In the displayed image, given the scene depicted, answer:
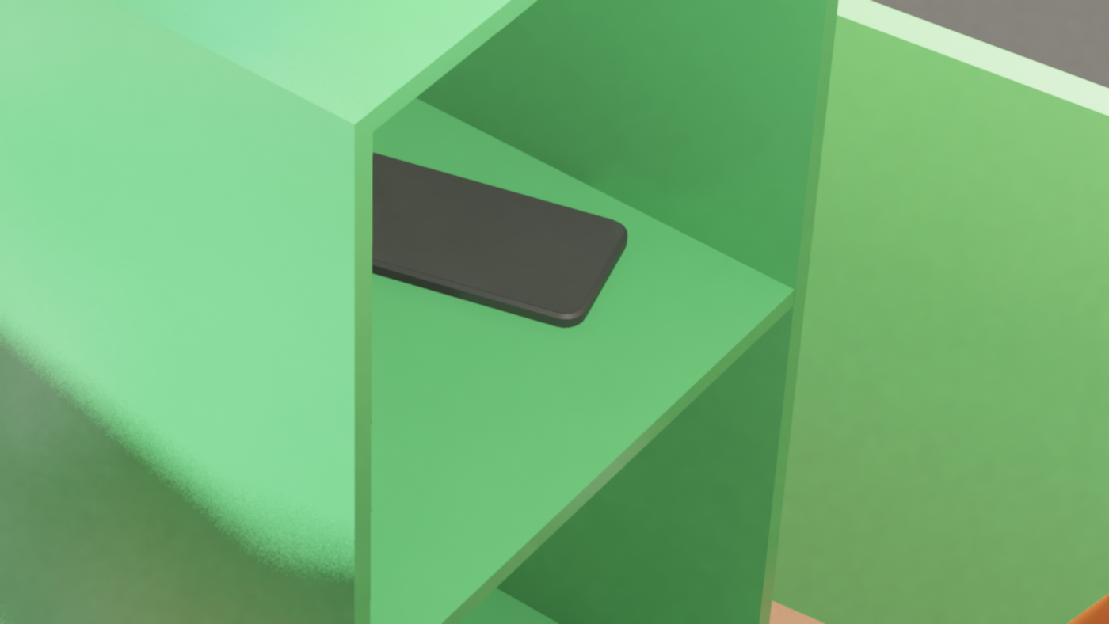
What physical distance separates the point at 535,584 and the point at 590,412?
312mm

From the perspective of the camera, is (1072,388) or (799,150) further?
(1072,388)

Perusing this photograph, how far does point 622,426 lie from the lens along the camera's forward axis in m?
1.54

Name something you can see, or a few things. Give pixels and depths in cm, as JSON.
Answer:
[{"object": "phone", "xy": [489, 243], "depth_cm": 160.7}]

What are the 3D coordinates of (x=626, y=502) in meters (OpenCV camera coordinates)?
(0.034, 0.090, 1.759)

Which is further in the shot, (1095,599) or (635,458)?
(1095,599)

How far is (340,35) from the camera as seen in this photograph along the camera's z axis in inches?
49.60

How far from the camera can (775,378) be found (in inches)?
64.74

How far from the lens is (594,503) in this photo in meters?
1.77

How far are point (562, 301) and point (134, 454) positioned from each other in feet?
0.78

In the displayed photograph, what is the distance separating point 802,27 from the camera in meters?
1.51

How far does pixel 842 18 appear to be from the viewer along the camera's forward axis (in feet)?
6.33

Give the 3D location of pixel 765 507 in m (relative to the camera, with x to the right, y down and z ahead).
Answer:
(0.096, 0.089, 1.697)

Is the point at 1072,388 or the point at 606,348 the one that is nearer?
the point at 606,348

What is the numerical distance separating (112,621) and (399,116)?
0.990ft

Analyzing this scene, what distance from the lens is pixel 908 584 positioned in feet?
7.08

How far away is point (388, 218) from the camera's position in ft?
5.30

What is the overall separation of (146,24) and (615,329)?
14.68 inches
